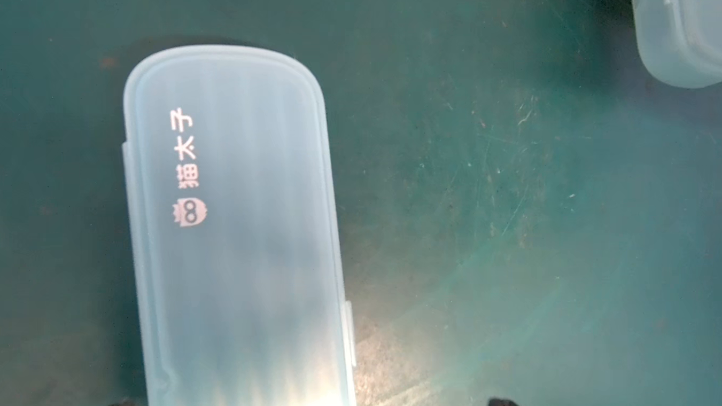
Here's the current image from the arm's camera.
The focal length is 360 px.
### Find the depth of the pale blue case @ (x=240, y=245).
13 cm.

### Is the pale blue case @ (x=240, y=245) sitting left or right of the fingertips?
Left.

